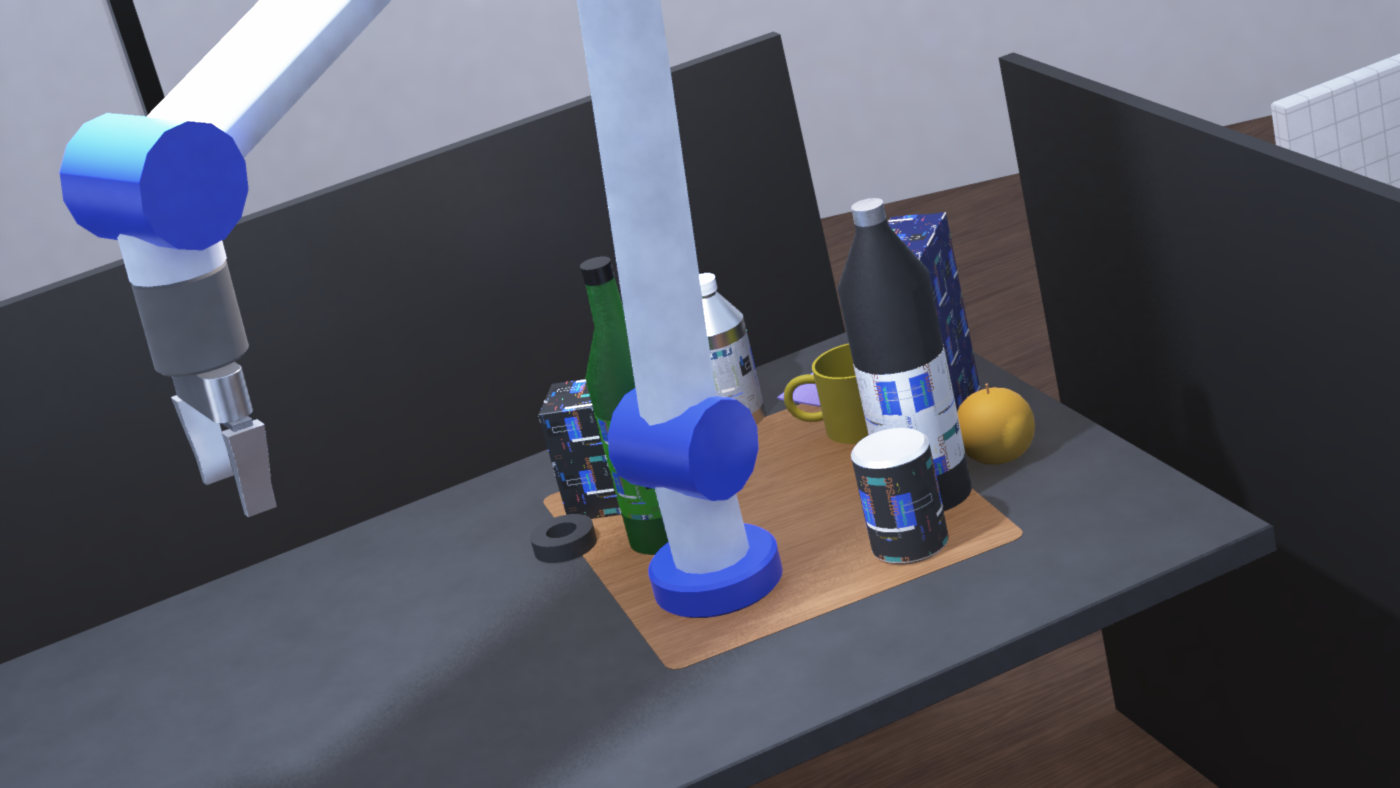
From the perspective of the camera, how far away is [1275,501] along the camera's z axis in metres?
2.56

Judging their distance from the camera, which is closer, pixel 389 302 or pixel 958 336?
pixel 958 336

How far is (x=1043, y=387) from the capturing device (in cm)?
403.8

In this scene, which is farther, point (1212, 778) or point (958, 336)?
point (1212, 778)

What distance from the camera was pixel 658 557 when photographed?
232.3 centimetres

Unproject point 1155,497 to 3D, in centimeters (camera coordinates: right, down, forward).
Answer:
(42.9, 9.8, 228.6)

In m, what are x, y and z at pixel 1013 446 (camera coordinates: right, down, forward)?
(0.308, 0.052, 2.381)

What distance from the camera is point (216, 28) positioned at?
187.03 inches

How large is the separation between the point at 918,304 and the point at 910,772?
1022mm

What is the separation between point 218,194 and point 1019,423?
91.1 cm

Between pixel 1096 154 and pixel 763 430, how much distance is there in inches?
18.66

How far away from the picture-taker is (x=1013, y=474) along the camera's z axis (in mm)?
2391

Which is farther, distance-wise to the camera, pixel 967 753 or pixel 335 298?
pixel 967 753

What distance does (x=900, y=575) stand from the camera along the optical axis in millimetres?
2259

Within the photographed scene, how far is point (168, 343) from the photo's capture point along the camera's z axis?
5.943ft

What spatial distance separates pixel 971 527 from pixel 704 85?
78.3cm

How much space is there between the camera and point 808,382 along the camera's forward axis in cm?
254.2
